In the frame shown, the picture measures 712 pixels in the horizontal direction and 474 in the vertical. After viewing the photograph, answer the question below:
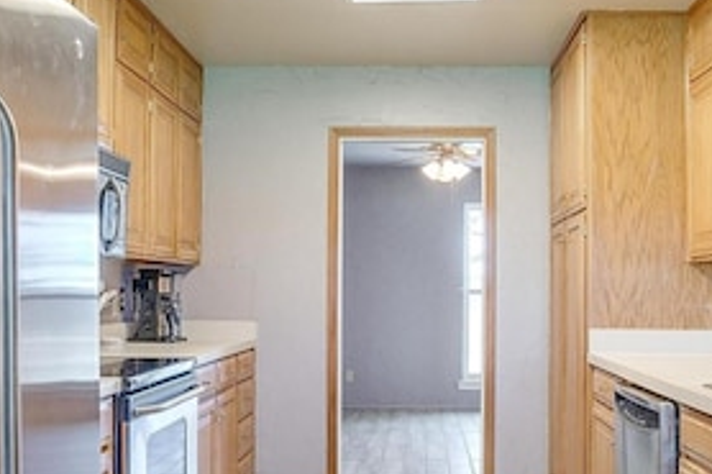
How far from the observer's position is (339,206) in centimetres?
457

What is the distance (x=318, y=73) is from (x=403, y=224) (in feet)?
11.8

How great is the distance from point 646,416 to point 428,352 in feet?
18.1

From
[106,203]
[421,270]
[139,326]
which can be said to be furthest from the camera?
[421,270]

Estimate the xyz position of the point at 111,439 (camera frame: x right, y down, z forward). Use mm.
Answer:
(-717, 608, 2443)

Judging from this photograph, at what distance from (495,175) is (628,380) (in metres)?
1.88

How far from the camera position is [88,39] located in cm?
183

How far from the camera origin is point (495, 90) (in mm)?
4483

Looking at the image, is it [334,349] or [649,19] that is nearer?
[649,19]

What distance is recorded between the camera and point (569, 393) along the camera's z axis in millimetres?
3756

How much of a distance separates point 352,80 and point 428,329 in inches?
151

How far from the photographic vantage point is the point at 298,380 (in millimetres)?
4467

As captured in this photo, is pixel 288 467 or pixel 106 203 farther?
pixel 288 467

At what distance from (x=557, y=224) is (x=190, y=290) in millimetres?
2044

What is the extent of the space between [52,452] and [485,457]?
309cm

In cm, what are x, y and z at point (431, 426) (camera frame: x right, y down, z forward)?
(67, 166, 689)

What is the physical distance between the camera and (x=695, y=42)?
11.2 feet

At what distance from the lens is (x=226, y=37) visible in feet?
13.5

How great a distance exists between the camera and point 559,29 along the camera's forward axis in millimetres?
3823

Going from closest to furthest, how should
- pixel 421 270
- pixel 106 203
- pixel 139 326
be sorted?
pixel 106 203
pixel 139 326
pixel 421 270

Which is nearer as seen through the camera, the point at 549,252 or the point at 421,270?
the point at 549,252

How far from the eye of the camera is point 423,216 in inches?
316

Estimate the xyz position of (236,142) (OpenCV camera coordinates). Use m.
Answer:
(-0.64, -0.51, 4.63)
